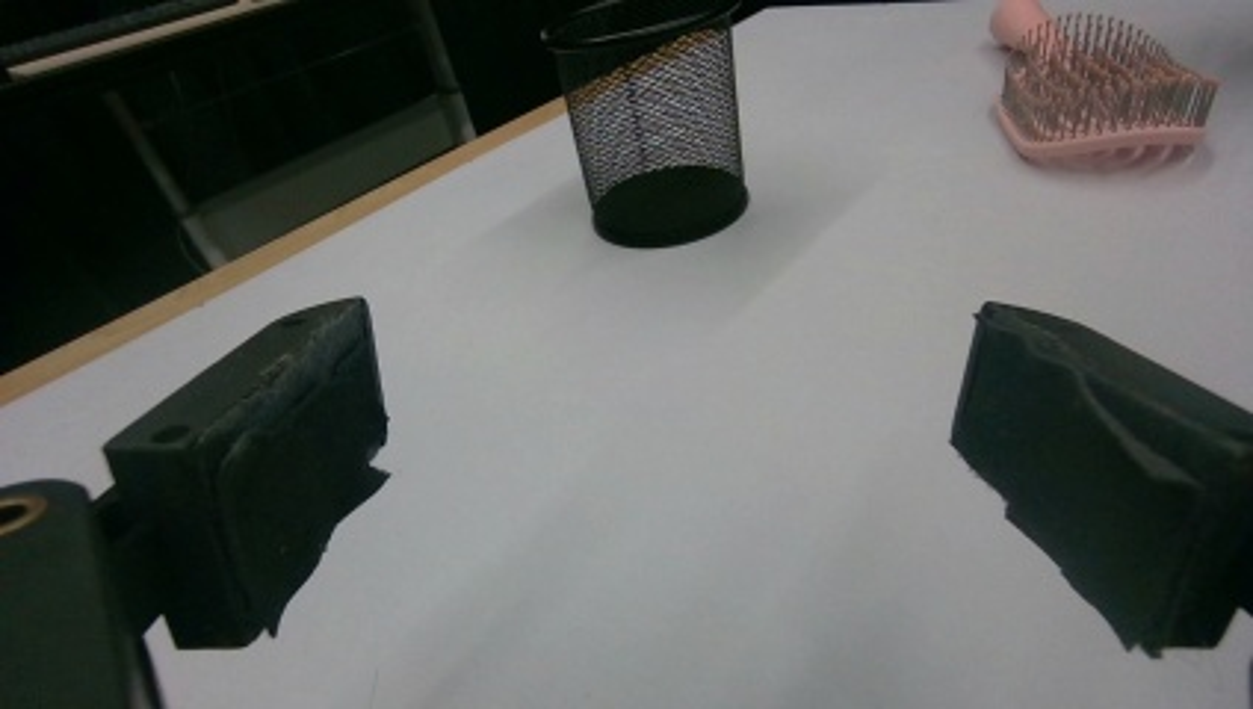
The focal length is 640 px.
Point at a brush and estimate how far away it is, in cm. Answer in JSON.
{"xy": [1103, 90], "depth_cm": 30.5}
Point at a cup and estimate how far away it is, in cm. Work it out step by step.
Position in the image: (660, 125)
Edge pixels: (571, 125), (737, 120)
Size in pixels = sqrt((737 - 571)^2 + (125 - 120)^2) = 166 px
Real size ≈ 7.8 cm
Depth = focal length * real size / size in pixels = 640 * 7.8 / 166 = 30.1 cm
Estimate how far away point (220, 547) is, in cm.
6.5
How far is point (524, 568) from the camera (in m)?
0.184
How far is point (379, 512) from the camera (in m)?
0.212
